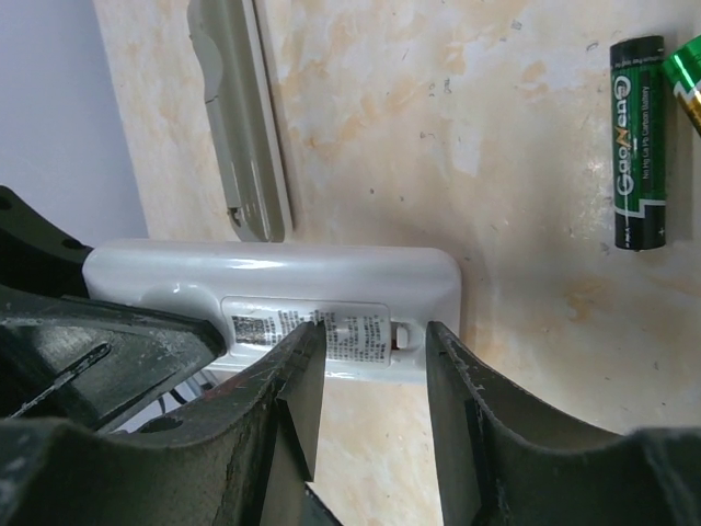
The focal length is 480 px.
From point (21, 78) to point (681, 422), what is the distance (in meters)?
0.681

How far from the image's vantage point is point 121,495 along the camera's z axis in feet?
0.135

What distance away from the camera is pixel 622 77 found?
0.090 meters

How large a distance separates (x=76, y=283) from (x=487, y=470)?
0.180 meters

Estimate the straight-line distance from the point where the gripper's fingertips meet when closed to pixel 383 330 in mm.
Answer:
4

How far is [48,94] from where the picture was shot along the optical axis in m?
0.572

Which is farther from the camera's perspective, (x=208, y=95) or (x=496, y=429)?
(x=208, y=95)

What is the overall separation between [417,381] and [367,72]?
0.111 meters

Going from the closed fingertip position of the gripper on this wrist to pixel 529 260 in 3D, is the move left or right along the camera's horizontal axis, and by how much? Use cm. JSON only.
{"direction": "right", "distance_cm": 4.4}

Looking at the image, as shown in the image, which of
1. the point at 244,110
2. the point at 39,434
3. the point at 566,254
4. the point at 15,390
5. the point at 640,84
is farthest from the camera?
the point at 244,110

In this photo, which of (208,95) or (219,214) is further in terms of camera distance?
(219,214)

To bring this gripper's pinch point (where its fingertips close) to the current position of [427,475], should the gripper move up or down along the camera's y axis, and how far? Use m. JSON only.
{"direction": "down", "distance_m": 0.073}

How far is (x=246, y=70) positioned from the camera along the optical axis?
9.06 inches

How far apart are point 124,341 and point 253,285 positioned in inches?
1.84

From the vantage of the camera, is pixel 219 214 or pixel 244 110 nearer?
pixel 244 110

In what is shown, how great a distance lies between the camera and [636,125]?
0.091 m

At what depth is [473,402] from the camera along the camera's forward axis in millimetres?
83

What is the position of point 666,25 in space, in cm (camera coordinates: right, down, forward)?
(6.3, -4.7, 9.0)

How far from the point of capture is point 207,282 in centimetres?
16.0

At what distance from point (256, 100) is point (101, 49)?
18.51 inches

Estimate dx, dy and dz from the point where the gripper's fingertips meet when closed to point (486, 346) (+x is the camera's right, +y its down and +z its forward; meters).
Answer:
(0.039, 0.007, 0.007)

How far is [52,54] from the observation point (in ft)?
1.859

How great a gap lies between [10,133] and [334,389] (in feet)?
1.727

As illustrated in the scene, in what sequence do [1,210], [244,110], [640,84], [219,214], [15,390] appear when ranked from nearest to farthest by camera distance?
[640,84] < [15,390] < [1,210] < [244,110] < [219,214]

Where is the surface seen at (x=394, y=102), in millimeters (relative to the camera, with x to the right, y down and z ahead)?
(16, -56, 163)

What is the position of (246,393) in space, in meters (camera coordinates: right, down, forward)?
(-0.019, 0.024, 0.089)

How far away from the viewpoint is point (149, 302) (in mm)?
165
